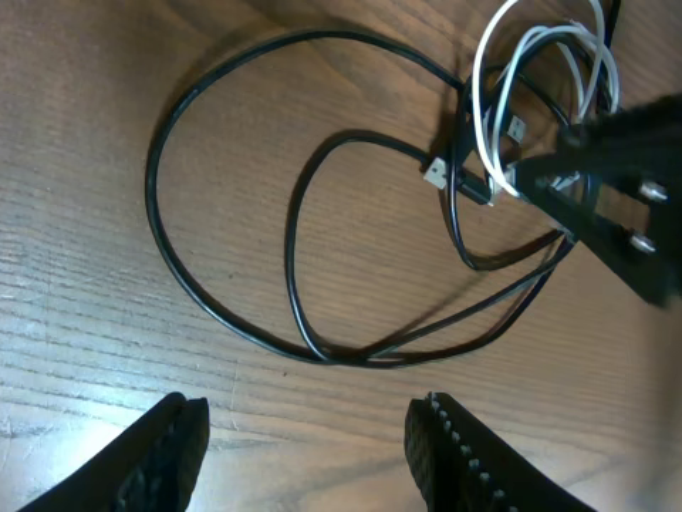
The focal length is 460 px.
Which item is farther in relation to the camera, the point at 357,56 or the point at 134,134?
the point at 357,56

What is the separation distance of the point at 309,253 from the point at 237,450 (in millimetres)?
108

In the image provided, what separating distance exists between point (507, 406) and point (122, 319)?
24.9 cm

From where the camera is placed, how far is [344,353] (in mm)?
251

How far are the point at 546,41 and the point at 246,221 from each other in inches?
7.56

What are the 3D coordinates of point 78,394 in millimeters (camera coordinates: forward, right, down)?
(196, -116, 61)

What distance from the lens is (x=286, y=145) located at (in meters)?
0.215

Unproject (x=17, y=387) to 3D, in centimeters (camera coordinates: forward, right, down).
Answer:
(18.5, -13.7, 5.6)

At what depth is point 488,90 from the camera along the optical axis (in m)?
0.250

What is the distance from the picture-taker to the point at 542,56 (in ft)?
0.884

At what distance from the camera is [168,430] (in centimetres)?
7.9

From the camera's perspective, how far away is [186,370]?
21.5 cm

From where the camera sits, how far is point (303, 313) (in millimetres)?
234

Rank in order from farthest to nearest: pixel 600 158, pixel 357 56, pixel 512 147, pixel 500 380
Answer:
pixel 500 380 > pixel 512 147 > pixel 357 56 > pixel 600 158

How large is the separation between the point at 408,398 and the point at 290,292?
0.105 meters

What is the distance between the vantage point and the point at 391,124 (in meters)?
0.236

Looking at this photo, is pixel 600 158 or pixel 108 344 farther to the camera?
pixel 108 344

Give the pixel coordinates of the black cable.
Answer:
(155,179)
